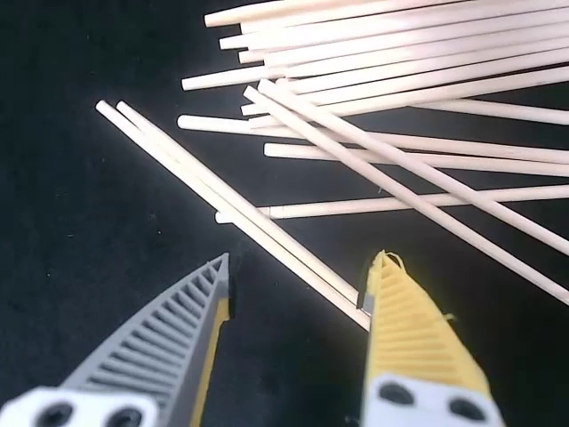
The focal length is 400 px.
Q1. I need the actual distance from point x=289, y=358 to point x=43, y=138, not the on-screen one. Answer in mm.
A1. The distance from point x=289, y=358 to point x=43, y=138 is 152 mm.

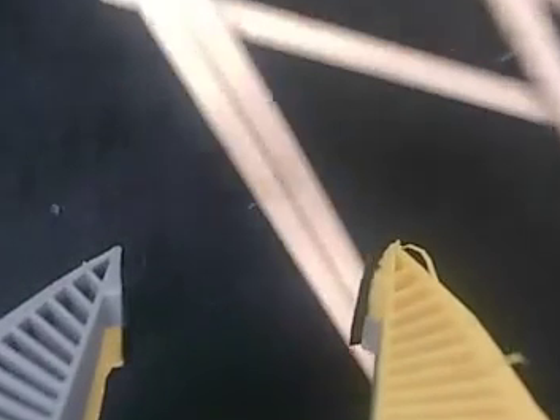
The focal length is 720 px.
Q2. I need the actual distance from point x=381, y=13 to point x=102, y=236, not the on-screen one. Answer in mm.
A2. The distance from point x=381, y=13 to point x=102, y=236 is 71 mm.

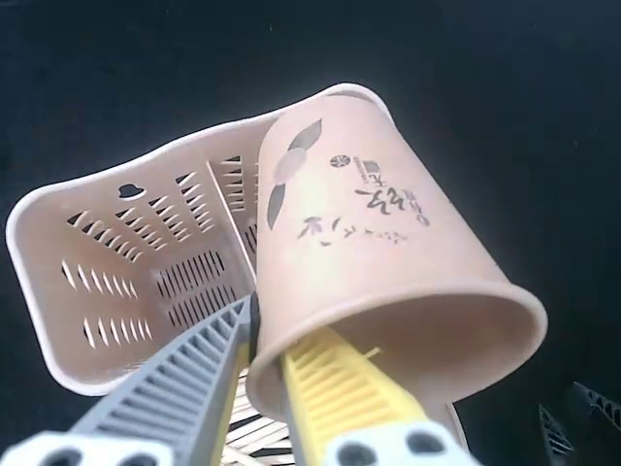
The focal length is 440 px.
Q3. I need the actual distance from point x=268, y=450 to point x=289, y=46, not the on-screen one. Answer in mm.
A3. The distance from point x=268, y=450 to point x=289, y=46 is 304 mm.

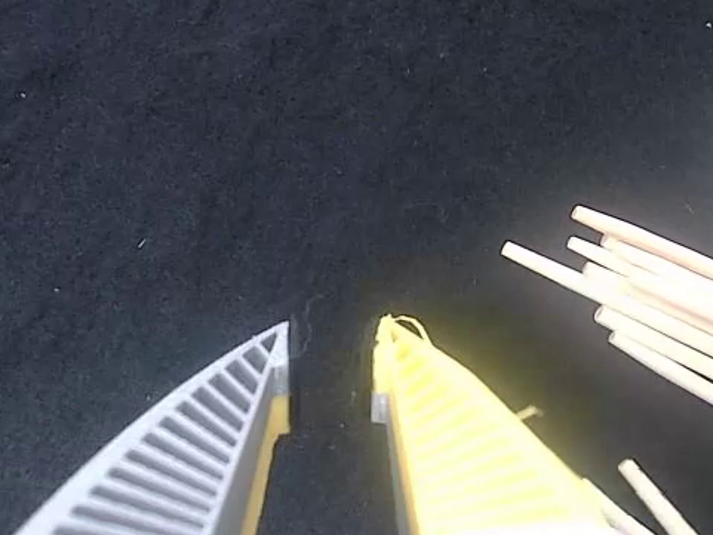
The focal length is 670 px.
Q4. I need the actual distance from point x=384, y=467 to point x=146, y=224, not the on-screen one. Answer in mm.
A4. The distance from point x=384, y=467 to point x=146, y=224 is 99 mm.

